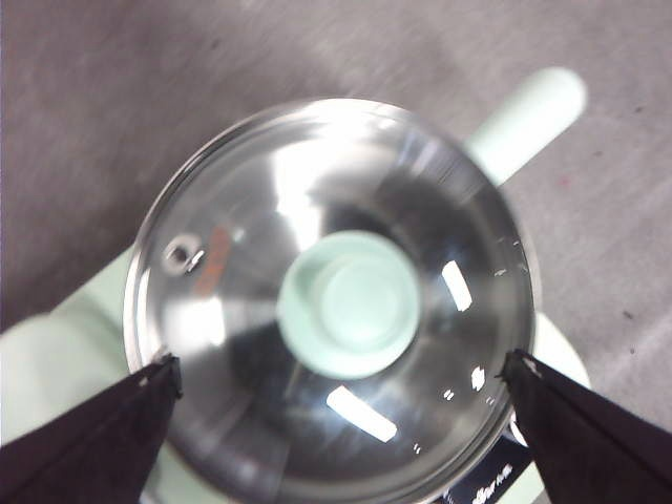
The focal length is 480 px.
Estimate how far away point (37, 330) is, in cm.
22.0
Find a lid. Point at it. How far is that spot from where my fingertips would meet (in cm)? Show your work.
Where the fingertips would meet: at (347, 367), depth ≈ 12.3 cm
Lid: at (330, 273), depth ≈ 14.3 cm
Forward = object depth - fingertip depth = 14.3 - 12.3 = 2.0 cm
Right of the fingertips ≈ -0.5 cm
Down from the fingertips ≈ -2.3 cm
Distance = √(forward² + right² + down²) = √(2.0² + (-0.5)² + (-2.3)²) = 3.1 cm
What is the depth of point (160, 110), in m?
0.324
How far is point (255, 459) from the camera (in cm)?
17.6
